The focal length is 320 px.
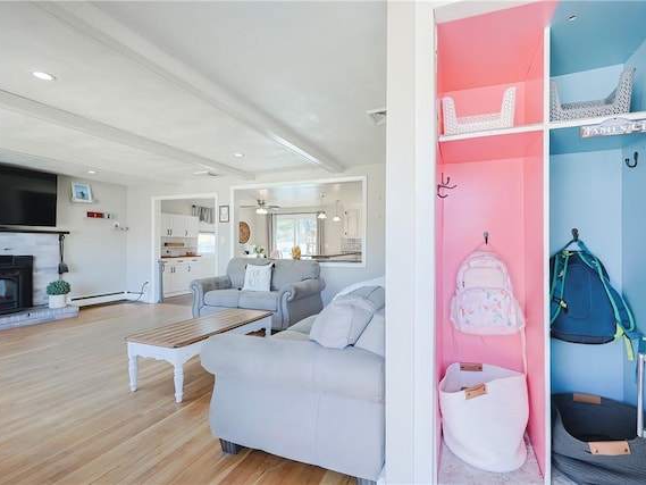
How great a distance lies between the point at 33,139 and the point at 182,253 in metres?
4.45

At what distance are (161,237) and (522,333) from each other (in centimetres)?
720

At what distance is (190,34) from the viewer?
1880mm

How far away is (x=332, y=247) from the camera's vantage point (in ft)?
32.4

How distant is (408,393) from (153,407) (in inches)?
78.7

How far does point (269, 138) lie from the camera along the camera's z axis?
139 inches

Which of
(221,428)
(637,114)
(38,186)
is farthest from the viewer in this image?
(38,186)

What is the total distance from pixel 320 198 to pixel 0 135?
5563 millimetres

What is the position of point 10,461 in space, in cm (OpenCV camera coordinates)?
(-167, 117, 177)

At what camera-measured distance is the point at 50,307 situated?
5.21m

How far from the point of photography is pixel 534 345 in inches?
58.4

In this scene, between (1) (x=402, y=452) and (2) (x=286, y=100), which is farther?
(2) (x=286, y=100)

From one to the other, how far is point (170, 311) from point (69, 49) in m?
4.47

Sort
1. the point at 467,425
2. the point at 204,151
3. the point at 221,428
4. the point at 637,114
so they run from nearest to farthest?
the point at 637,114
the point at 467,425
the point at 221,428
the point at 204,151

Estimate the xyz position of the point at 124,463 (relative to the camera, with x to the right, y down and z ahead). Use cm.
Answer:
(-105, 117, 172)

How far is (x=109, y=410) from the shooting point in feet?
7.51

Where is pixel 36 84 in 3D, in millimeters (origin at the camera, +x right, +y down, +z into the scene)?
(-2176, -1206, 2514)

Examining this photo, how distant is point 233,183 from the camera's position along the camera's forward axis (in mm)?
5936

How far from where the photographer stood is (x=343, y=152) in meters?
4.31

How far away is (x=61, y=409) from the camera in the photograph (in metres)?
2.32

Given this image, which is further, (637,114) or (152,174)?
(152,174)

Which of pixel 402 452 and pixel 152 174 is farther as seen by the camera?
pixel 152 174

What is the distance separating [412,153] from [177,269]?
23.9 ft
